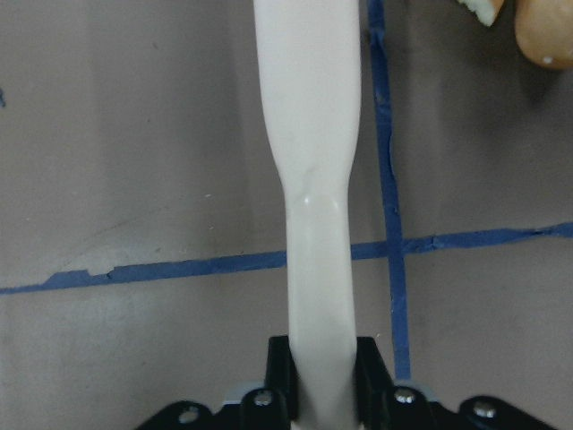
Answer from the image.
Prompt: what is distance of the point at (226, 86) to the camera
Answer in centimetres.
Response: 25.7 centimetres

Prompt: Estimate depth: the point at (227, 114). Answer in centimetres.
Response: 25.7 centimetres

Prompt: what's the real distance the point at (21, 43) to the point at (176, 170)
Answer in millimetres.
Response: 121 millimetres

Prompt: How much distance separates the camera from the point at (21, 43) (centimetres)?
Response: 25.1 centimetres

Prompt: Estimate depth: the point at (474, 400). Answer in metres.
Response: 0.109 metres

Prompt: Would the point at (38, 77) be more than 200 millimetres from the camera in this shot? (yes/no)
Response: yes

